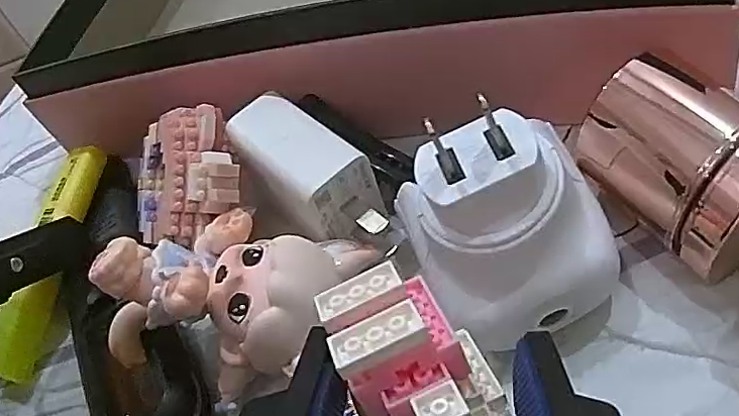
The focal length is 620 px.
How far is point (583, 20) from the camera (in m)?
0.169
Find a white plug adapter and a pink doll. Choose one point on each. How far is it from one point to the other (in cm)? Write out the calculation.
White plug adapter: at (508, 232), depth ~ 14.0 cm
Pink doll: at (261, 287), depth ~ 15.9 cm
Gap in the image plane ~ 6.4 cm
Depth gap = 15.9 - 14.0 = 1.9 cm
Distance = sqrt(gap in the image plane**2 + depth gap**2) = sqrt(6.4**2 + 1.9**2) = 6.7 cm
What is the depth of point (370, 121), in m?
0.214
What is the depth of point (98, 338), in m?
0.184
